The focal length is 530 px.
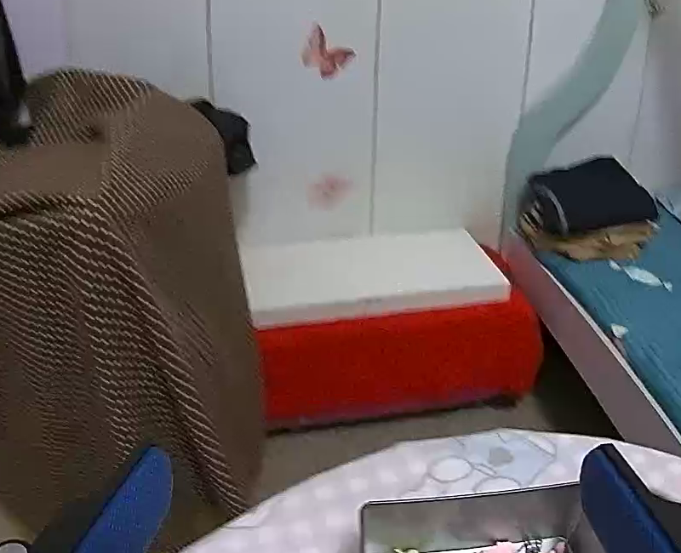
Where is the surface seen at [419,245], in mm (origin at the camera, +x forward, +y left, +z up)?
(1351, -204, 82)

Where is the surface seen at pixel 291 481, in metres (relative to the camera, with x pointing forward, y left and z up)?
(1.171, 0.121, -0.482)

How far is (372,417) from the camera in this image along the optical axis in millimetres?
1334

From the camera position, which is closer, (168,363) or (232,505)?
(168,363)

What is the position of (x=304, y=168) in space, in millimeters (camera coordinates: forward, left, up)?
(1301, 93, 274)

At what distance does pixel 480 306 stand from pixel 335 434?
19.16 inches

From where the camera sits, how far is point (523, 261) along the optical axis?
4.363 ft

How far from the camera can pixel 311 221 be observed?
4.511 feet

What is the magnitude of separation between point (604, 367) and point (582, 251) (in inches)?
12.66

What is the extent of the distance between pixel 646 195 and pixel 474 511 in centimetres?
117.9

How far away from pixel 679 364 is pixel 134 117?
1.037m

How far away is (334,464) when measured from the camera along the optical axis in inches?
47.62

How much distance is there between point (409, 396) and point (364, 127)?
671 millimetres

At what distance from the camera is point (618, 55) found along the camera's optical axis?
3.928ft

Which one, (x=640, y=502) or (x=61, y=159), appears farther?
(x=61, y=159)

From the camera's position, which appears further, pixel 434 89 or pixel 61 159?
pixel 434 89

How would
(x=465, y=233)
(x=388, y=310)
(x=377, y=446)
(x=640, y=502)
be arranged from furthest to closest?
(x=465, y=233), (x=377, y=446), (x=388, y=310), (x=640, y=502)

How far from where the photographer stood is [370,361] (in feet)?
3.826

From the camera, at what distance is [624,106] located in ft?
4.235

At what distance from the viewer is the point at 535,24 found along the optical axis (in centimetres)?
116.7

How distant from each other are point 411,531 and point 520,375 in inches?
42.42

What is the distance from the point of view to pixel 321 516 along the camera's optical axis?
0.338m

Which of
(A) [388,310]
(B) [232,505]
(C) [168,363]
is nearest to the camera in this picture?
(C) [168,363]
